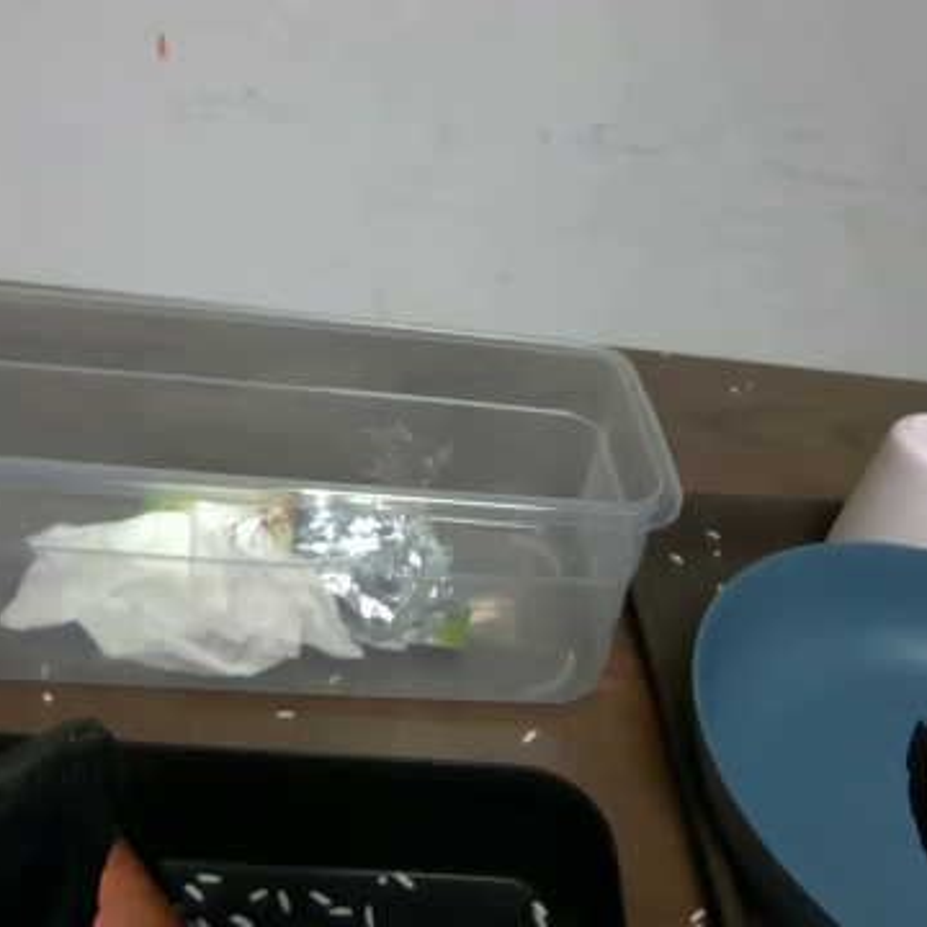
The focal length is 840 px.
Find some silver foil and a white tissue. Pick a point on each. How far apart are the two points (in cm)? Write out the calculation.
Silver foil: pixel (369, 542), depth ≈ 26.3 cm
White tissue: pixel (181, 583), depth ≈ 26.8 cm
Gap in the image plane ≈ 6.3 cm
Depth gap = 26.8 − 26.3 = 0.5 cm
Straight-line distance = √(gap in the image plane² + depth gap²) = √(6.3² + 0.5²) = 6.3 cm
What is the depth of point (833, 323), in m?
0.616
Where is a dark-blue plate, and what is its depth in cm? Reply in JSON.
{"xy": [866, 634], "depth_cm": 34.4}
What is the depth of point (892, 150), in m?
0.550
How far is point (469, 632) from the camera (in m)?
0.291
